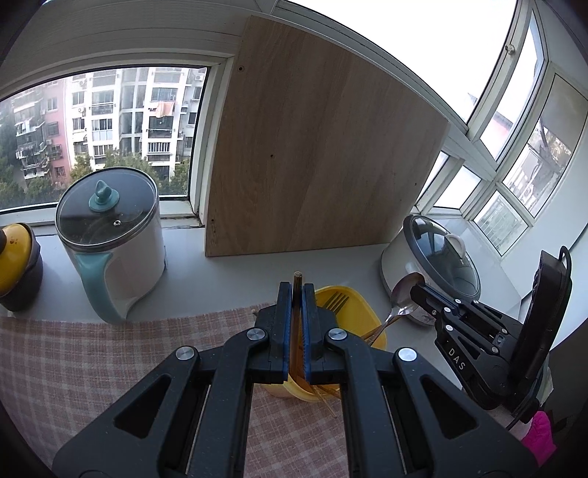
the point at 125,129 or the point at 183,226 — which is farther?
the point at 183,226

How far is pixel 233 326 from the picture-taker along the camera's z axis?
331mm

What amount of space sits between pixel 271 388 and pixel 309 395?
103 millimetres

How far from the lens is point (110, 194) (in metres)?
0.213

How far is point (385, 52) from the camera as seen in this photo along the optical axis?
1.138 feet

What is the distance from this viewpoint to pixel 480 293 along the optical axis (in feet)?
1.288

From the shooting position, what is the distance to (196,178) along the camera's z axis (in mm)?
397

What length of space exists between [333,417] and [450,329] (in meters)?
0.261

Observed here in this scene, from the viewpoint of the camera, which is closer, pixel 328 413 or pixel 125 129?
pixel 328 413

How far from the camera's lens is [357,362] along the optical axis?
0.207 ft

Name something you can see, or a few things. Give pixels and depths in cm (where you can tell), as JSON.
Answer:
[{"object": "yellow tub", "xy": [353, 294], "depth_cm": 28.2}, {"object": "yellow-lidded jar", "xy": [17, 265]}, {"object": "brown wooden chopstick", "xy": [297, 279]}, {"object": "fork", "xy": [336, 302], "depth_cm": 29.4}]

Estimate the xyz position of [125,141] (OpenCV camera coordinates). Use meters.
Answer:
(-0.318, -0.170, 0.310)

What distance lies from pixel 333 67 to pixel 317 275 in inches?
15.66

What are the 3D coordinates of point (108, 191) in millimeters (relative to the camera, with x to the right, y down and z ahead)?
(-232, -51, 207)

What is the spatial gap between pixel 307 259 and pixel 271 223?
5.12 inches

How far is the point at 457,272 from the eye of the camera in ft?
1.342

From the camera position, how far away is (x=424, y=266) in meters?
0.385

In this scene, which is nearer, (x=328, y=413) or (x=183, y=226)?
(x=328, y=413)
